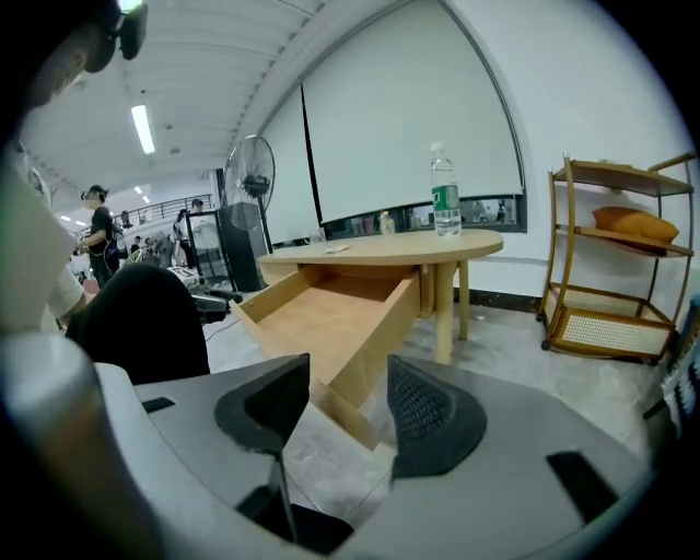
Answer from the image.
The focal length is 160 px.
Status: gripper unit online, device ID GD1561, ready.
> What's farther from the viewpoint: pixel x=486, y=159 or the green-labelled bottle at x=443, y=195?
pixel x=486, y=159
> Find the distance between the green-labelled bottle at x=443, y=195 and pixel x=350, y=254. Roughly is fine. Spell it out.
twenty-five centimetres
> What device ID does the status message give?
GD1561
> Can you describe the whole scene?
A gripper with two dark textured pads is in front of a light wooden table with an open, empty drawer and a clear plastic bottle on top. A wooden rack on wheels holding an orange-brown object stands to the right, and a large fan stands to the left. People are visible in the background of a bright room with pale walls and blinds.
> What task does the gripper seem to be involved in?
It seems to be opening or closing a table drawer.
> Along the viewing direction, how far away is pixel x=313, y=336? Roughly is fine. Spell it out.
twenty-nine centimetres
